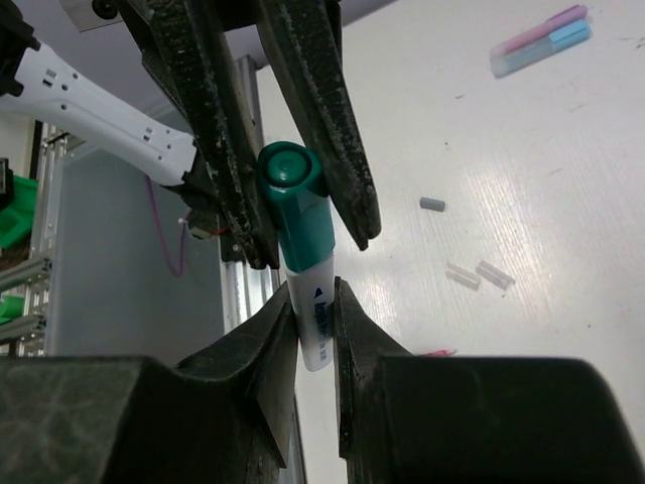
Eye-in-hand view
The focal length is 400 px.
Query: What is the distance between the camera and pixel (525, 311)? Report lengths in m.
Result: 0.438 meters
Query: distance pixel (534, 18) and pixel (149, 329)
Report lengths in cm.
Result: 74.0 centimeters
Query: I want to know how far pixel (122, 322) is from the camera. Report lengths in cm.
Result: 68.0 centimeters
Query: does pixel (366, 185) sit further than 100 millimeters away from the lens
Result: No
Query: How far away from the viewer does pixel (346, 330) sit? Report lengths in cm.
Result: 9.5 centimeters
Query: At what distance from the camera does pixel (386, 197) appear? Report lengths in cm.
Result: 54.7 centimeters
